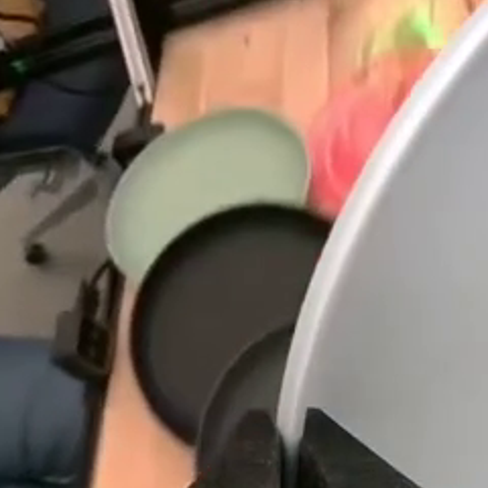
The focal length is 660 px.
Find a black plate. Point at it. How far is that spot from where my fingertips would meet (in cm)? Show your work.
Where the fingertips would meet: at (291, 433), depth: about 10.9 cm
Black plate: at (224, 285), depth: about 51.4 cm
Forward = object depth - fingertip depth = 51.4 - 10.9 = 40.5 cm
Right of the fingertips: about -1.3 cm
Down from the fingertips: about -4.5 cm
Straight-line distance = sqrt(forward^2 + right^2 + down^2) = sqrt(40.5^2 + (-1.3)^2 + (-4.5)^2) = 40.8 cm
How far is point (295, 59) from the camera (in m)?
0.67
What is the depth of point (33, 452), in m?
0.74
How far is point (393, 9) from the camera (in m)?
0.65
